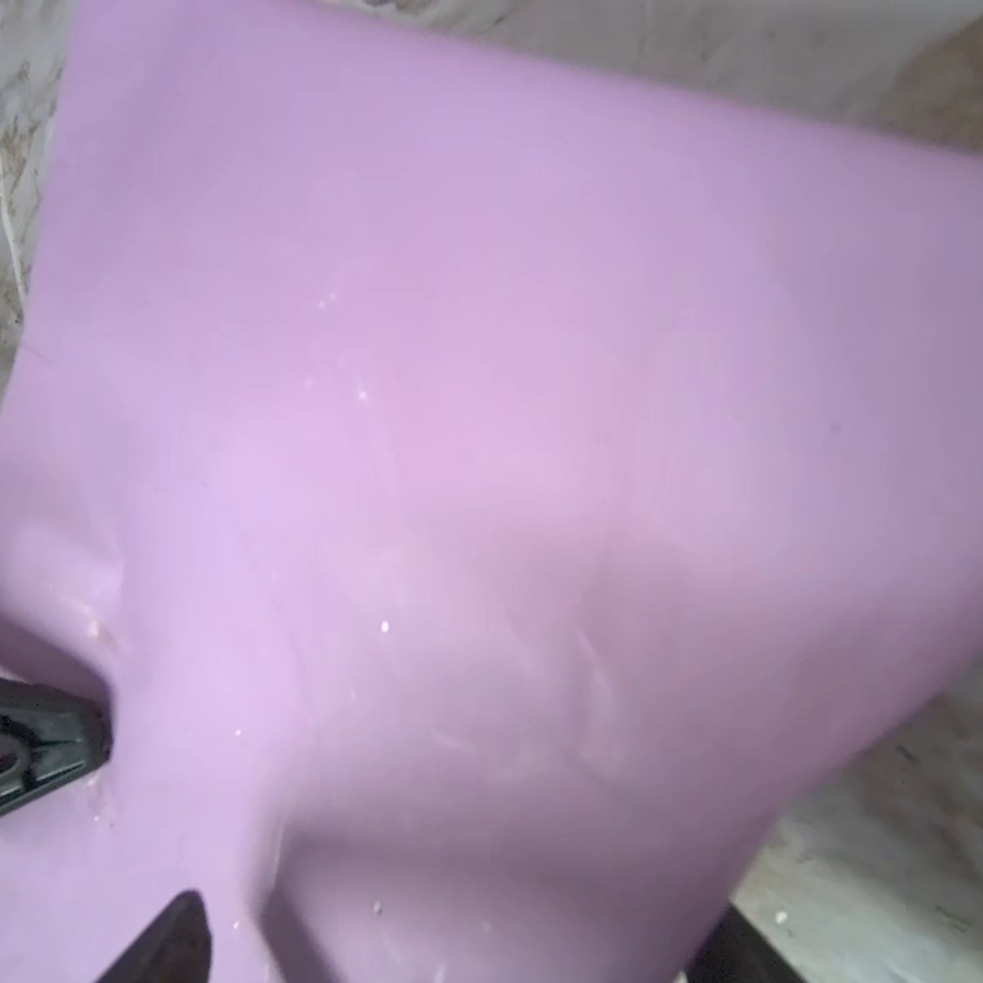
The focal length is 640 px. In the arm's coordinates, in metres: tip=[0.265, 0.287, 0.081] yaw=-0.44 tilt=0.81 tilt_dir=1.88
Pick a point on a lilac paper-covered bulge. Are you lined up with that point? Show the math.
Lilac paper-covered bulge: pixel (564, 421)
Going straight down, the gripper lands at: (602, 814)
Offset right in the image ~ 0.031 m, after correcting for the viewing angle (in raw pixels, the point is left of the landing spot)
Offset up in the image ~ 0.060 m
Image right, in the arm's axes = (cos(yaw), sin(yaw)) = (cos(-0.44), sin(-0.44)) = (0.905, -0.426)
Image up, in the arm's axes = (-sin(yaw), cos(yaw)) = (0.426, 0.905)
Move = offset right * image right + offset up * image up = 0.031 * (0.905, -0.426) + 0.060 * (0.426, 0.905) = (0.054, 0.041) m
New position = tip + move = (0.265, 0.287) + (0.054, 0.041) = (0.319, 0.328) m
Distance to move = sqrt(0.054**2 + 0.041**2) = 0.068 m
Lined up (within 0.02 m)? 0.068 >= 0.02, so no
